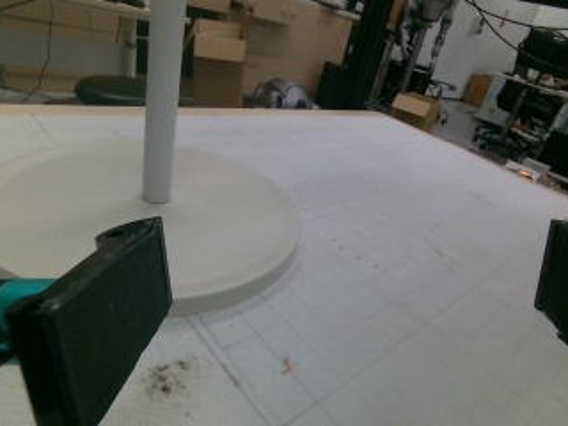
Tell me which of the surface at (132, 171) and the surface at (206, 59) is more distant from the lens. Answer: The more distant is the surface at (206, 59).
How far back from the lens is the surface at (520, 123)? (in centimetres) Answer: 347.4 cm, roughly.
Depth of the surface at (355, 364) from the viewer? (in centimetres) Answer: Its depth is about 20.1 cm.
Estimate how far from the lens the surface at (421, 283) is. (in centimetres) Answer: Close to 28.2 cm.
